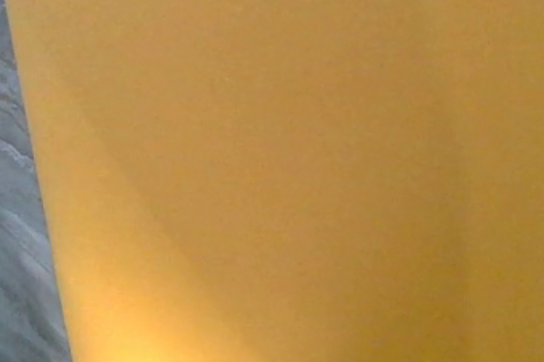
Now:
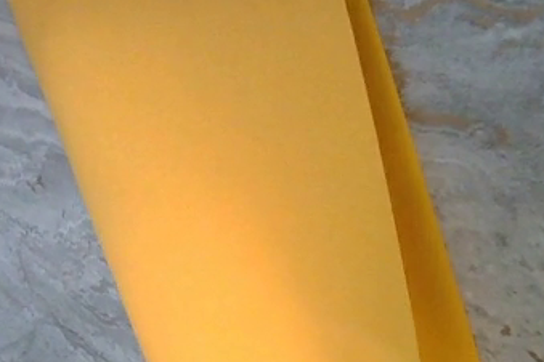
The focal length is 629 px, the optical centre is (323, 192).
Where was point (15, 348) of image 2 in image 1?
out of view
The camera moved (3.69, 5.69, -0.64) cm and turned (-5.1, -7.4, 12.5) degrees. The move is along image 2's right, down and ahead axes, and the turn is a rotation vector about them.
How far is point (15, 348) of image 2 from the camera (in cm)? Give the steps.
Same point in image 1: out of view, so can't triangulate
Depth ≈ 26.3 cm
